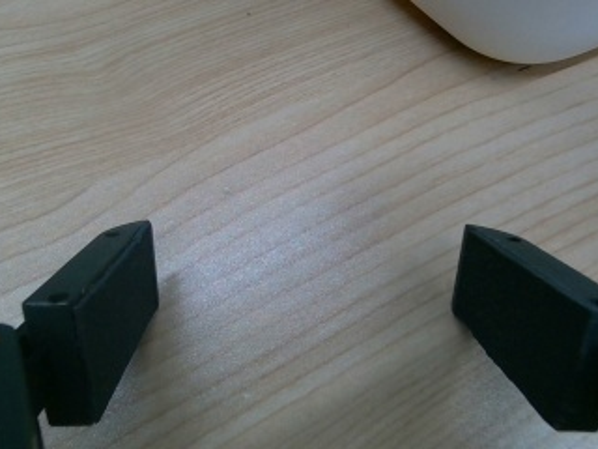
The distance between the lens and point (148, 386) is 9.3 cm.
Point (28, 231) is at a depth of 10.7 cm.
The distance between the camera and point (559, 193) comes out to 12.8 cm.
Seen from the camera, point (593, 399) lies at a depth of 6.4 cm.
